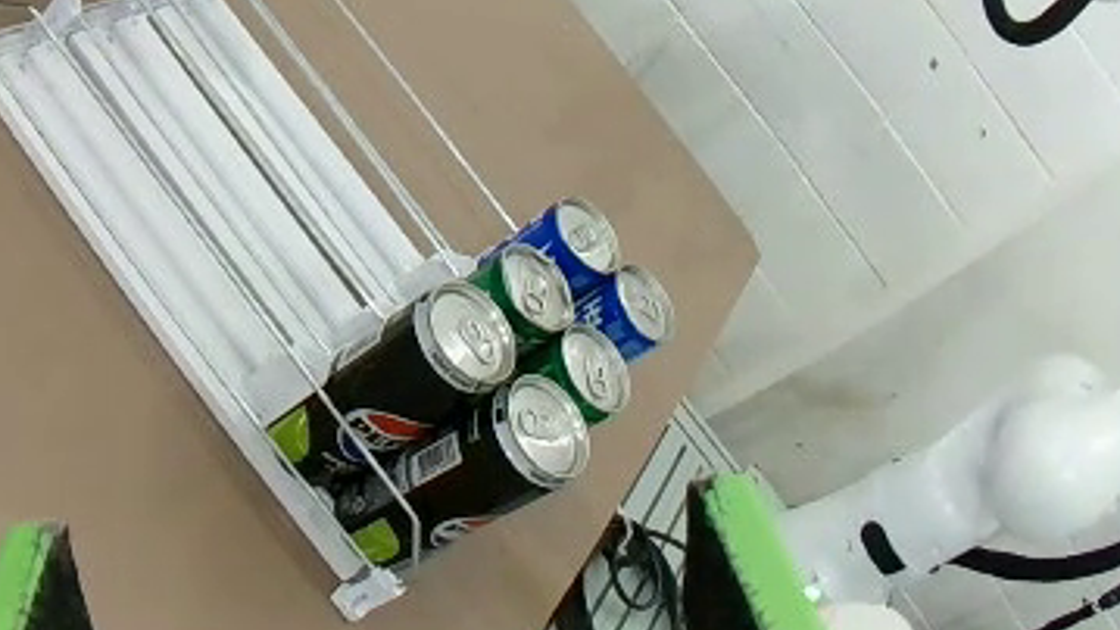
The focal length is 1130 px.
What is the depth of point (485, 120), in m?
0.92
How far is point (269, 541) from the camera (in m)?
0.56
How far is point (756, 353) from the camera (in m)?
2.22
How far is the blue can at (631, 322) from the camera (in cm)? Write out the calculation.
Real size ~ 4.7 cm
Edges: (605, 282), (650, 350)
Apparent size = sqrt((650 - 605)**2 + (350 - 282)**2) = 82 px
Distance = focal length * real size / apparent size = 1130 * 4.7 / 82 = 64.8 cm
